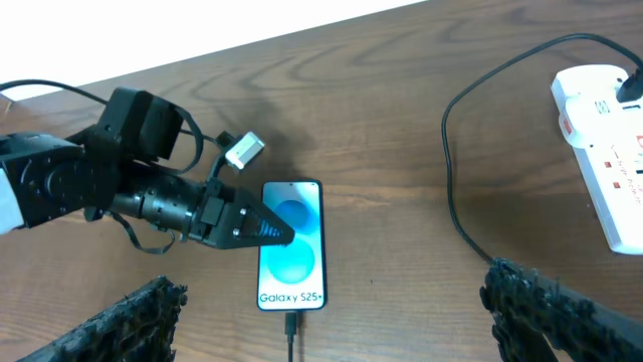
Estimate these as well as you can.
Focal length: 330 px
Depth estimate for the spot at pixel (371,121), please. (in centimetres) Just the number. 45.2
Quick one: depth of the spot at pixel (407,337)? (in centimetres) Just the number. 32.2
Please verify whether the lens is less than 21 cm from the spot at pixel (503,216). Return a boolean. False
Which is closer: the spot at pixel (69,179), the spot at pixel (496,103)? spot at pixel (69,179)
Camera distance of the spot at pixel (556,56)? (in centimetres) Just the number. 40.4
Depth of the spot at pixel (485,133) from the viewer? (in centimetres) Just the number. 39.0
